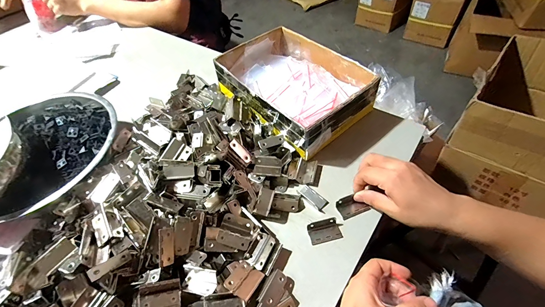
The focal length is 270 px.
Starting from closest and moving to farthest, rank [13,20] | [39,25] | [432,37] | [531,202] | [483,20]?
[531,202] → [39,25] → [13,20] → [483,20] → [432,37]

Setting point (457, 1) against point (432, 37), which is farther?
point (432, 37)

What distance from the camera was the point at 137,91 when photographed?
0.581 m

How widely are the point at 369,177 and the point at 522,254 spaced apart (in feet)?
0.572

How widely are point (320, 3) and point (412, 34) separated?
2.990ft

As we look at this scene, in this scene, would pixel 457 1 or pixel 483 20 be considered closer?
pixel 483 20

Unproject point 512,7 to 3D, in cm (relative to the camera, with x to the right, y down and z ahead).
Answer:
(123.3, -75.0, 139.4)

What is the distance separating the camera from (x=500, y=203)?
0.582 m

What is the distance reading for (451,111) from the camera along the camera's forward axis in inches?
61.79

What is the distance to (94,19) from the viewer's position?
81.7 centimetres

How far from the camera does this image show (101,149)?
0.401 m

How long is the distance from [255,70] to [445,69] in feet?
5.952

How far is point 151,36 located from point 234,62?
0.342 meters

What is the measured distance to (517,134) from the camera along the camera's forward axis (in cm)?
49.1

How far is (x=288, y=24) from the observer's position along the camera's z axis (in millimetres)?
2309

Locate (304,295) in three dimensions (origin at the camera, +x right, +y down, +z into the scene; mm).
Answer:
(38, 166, 319)

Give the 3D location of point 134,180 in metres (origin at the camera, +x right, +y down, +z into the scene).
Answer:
(-0.189, 0.037, 0.373)

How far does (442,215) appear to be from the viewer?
31.0cm

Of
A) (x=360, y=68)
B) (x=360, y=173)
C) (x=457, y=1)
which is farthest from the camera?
(x=457, y=1)

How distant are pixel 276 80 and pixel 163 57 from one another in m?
0.328

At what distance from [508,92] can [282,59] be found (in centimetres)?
61.9

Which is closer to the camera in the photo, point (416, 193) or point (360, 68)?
point (416, 193)

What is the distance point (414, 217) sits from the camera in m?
0.323
